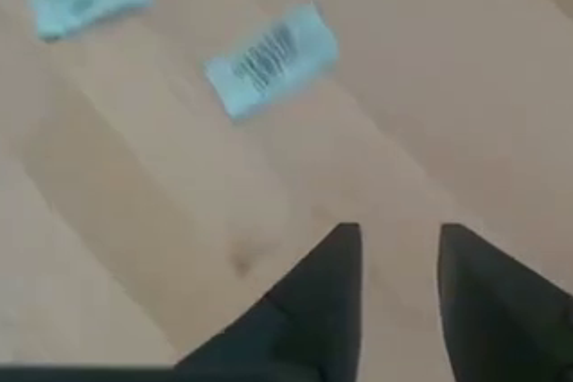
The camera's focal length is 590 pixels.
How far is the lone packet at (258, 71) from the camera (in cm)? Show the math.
Real span ≈ 6.1 cm
Edge pixels: (220, 96), (329, 27)
Span in the image = √((329 − 220)² + (96 − 27)²) = 129 px
Distance = focal length × real span ÷ span in the image = 590 × 6.1 ÷ 129 = 27.9 cm
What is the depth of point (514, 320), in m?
0.070
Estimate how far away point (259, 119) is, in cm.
27.2
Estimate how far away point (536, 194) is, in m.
0.252
